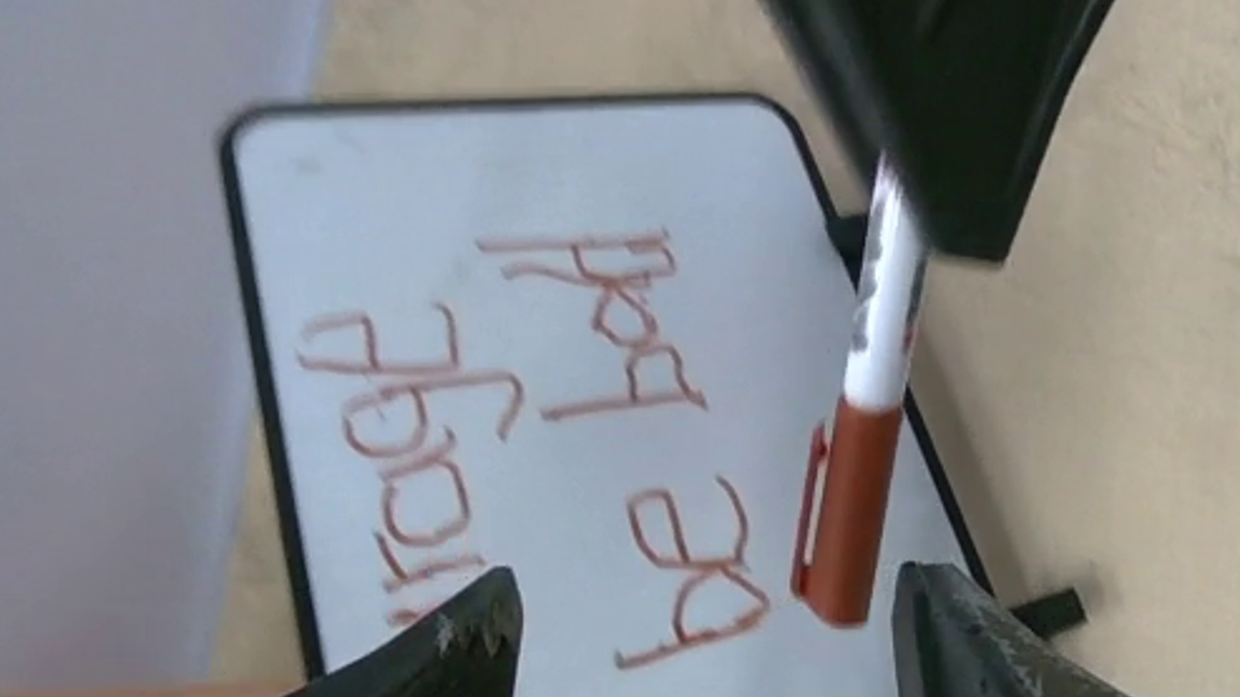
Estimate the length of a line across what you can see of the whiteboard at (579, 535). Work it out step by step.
True size ≈ 20.3 cm
Edge pixels: (296, 584), (935, 474)
Apparent size = √((935 - 296)² + (584 - 474)²) = 648 px
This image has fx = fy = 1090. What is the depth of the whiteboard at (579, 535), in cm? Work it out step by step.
Distance = focal length · true size / apparent size = 1090 · 20.3 / 648 = 34.1 cm
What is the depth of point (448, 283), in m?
0.346
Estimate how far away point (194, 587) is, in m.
0.667
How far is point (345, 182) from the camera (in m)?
0.350
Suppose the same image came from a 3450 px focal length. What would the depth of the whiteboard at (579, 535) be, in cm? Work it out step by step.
Distance = focal length · true size / apparent size = 3450 · 20.3 / 648 = 108.1 cm
